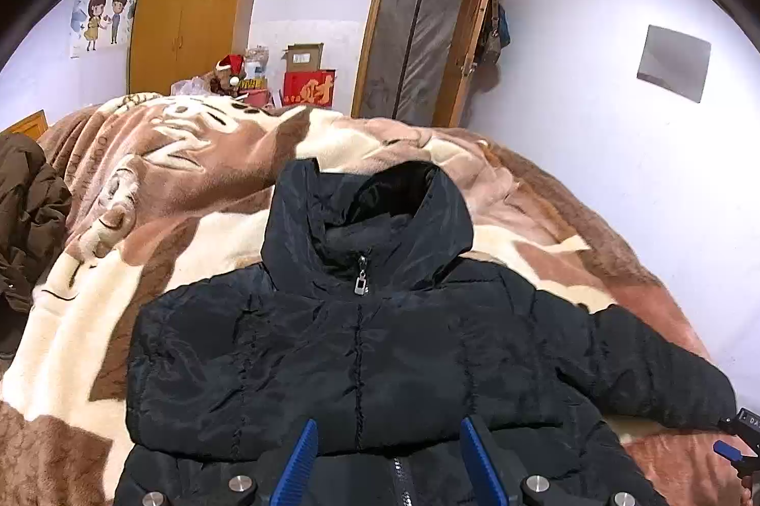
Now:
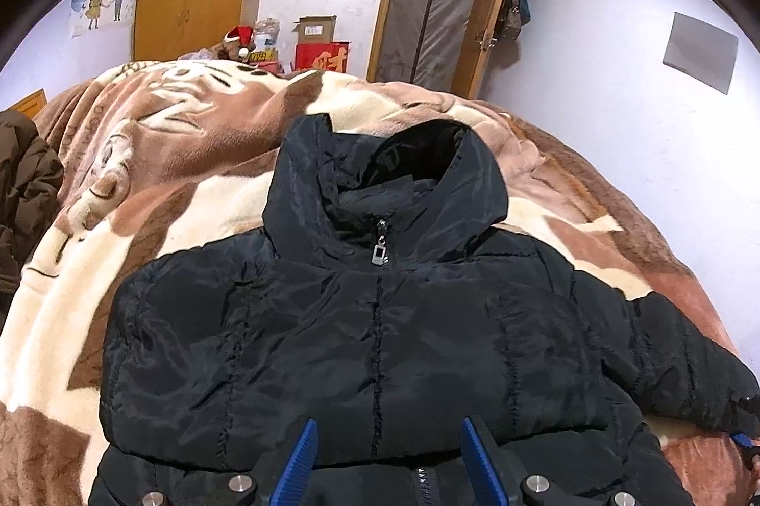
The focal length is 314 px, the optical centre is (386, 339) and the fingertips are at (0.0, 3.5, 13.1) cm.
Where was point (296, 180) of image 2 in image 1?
[289, 221]
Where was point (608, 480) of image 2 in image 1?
[563, 469]
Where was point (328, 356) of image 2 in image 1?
[320, 368]
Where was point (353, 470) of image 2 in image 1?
[341, 458]
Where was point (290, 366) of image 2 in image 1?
[290, 377]
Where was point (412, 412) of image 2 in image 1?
[387, 412]
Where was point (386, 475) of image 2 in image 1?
[368, 462]
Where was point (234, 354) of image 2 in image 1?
[244, 368]
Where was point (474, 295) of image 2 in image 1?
[439, 317]
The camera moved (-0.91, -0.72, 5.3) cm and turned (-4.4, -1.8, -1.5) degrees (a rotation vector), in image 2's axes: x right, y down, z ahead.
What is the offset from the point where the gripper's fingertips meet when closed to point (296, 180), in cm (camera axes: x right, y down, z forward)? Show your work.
In image 1: (289, 221)
Lens distortion: too large to triangulate
Estimated depth: about 28.5 cm
Right of the camera: about -9.2 cm
Down from the camera: about -16.4 cm
From the fingertips = (right, down, depth) - fingertips = (-9.2, -16.4, 28.5) - (0.0, 3.5, 13.1) = (-9.2, -19.9, 15.4) cm
Is that point where the fingertips would close? no
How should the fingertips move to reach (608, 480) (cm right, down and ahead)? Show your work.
In image 1: (563, 469)
Lens distortion: too large to triangulate
Estimated depth: about 17.7 cm
Right of the camera: about 16.9 cm
Down from the camera: about 10.7 cm
From the fingertips = (right, down, depth) - fingertips = (16.9, 10.7, 17.7) - (0.0, 3.5, 13.1) = (16.9, 7.2, 4.6) cm
Is that point where the fingertips would close? no
